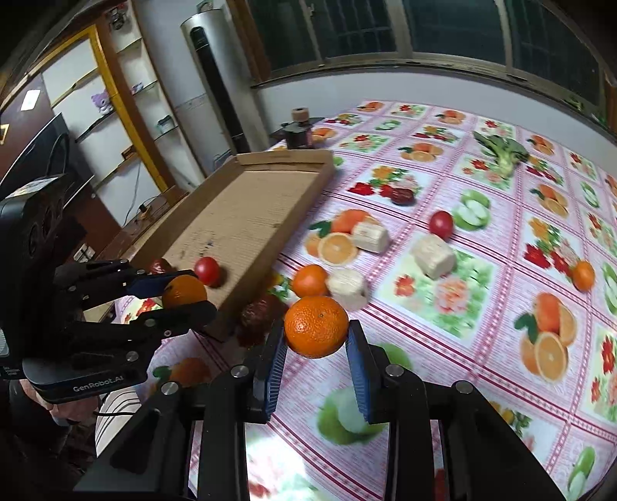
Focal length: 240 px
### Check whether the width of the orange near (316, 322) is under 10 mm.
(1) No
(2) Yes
1

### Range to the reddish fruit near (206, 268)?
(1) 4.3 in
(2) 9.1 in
2

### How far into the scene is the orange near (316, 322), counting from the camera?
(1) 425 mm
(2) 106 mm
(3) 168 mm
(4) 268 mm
2

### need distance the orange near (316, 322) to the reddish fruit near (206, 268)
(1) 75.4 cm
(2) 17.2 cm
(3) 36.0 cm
2

